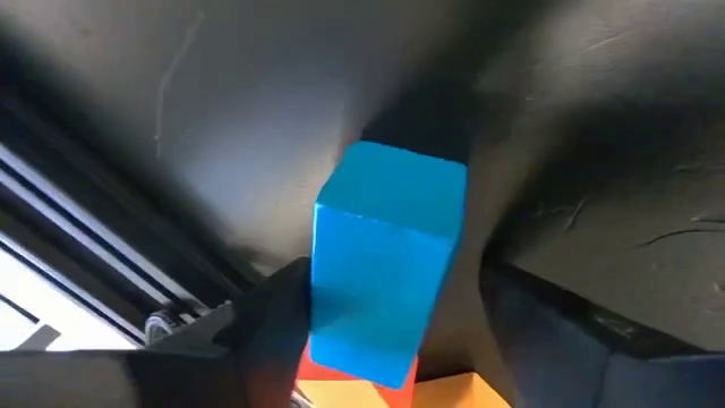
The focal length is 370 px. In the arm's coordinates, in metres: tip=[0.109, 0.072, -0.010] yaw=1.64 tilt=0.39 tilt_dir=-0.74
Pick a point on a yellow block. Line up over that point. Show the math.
Yellow block: pixel (459, 391)
Spot straight below the gripper: (399, 271)
Gap right in the picture ≈ 0.025 m
Gap up in the picture ≈ -0.055 m
Picture right, in the arm's axes = (cos(yaw), sin(yaw)) = (cos(1.64), sin(1.64)) = (-0.069, 0.998)
Picture up, in the arm's axes = (-sin(yaw), cos(yaw)) = (-0.998, -0.069)
Move = gap right · picture right + gap up · picture up = 0.025 · (-0.069, 0.998) + (-0.055) · (-0.998, -0.069) = (0.053, 0.029) m
Target = tip + move = (0.109, 0.072) + (0.053, 0.029) = (0.162, 0.101) m
Distance to move = √(0.053² + 0.029²) = 0.060 m
Lined up already (within 0.02 m)? 0.060 ≥ 0.02, so no
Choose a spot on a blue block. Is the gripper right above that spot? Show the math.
Blue block: pixel (389, 205)
Spot straight below the gripper: (399, 271)
Gap right in the picture ≈ 0.002 m
Gap up in the picture ≈ 0.039 m
Picture right, in the arm's axes = (cos(yaw), sin(yaw)) = (cos(1.64), sin(1.64)) = (-0.069, 0.998)
Picture up, in the arm's axes = (-sin(yaw), cos(yaw)) = (-0.998, -0.069)
Move = gap right · picture right + gap up · picture up = 0.002 · (-0.069, 0.998) + 0.039 · (-0.998, -0.069) = (-0.039, -0.001) m
Target = tip + move = (0.109, 0.072) + (-0.039, -0.001) = (0.070, 0.071) m
Distance to move = √((-0.039)² + (-0.001)²) = 0.039 m
Lined up (within 0.02 m)? 0.039 ≥ 0.02, so no
